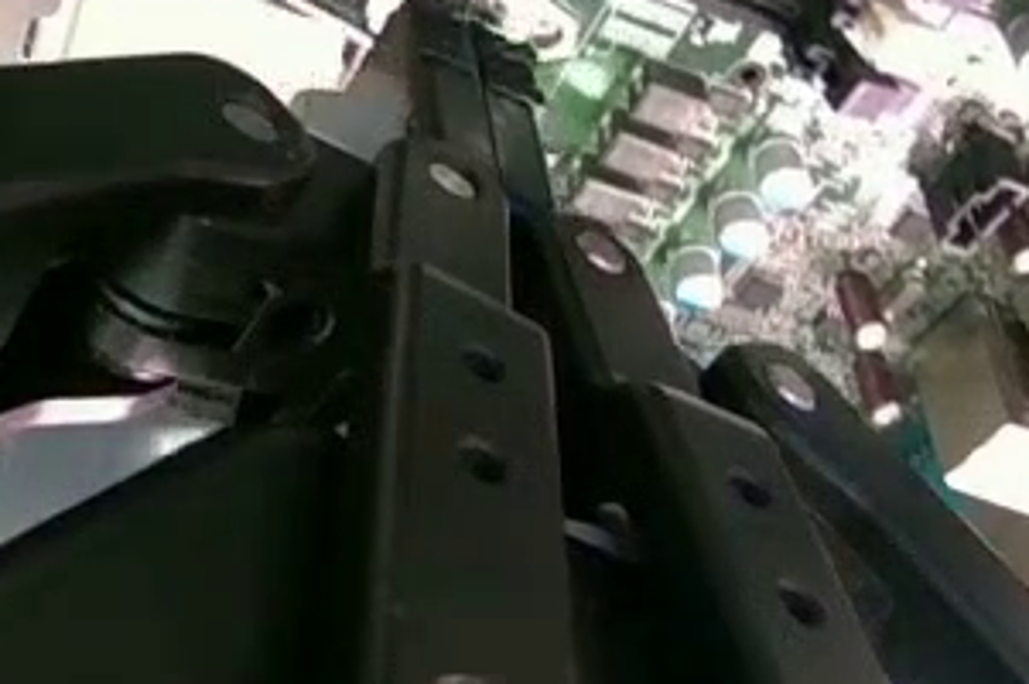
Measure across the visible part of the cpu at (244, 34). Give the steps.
Actual size ≈ 4.0 cm
Opposite edges: (76, 5), (342, 52)
Size in the image = sqrt((342 - 76)^2 + (52 - 5)^2) = 270 px
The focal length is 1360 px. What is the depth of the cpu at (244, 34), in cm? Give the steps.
Distance from the camera = focal length * actual size / size in the image = 1360 * 4.0 / 270 = 20.1 cm
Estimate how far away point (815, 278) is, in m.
0.234
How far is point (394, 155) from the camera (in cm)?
12.2
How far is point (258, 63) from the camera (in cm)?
20.4
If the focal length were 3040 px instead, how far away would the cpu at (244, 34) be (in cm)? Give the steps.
Distance from the camera = focal length * actual size / size in the image = 3040 * 4.0 / 270 = 45.0 cm
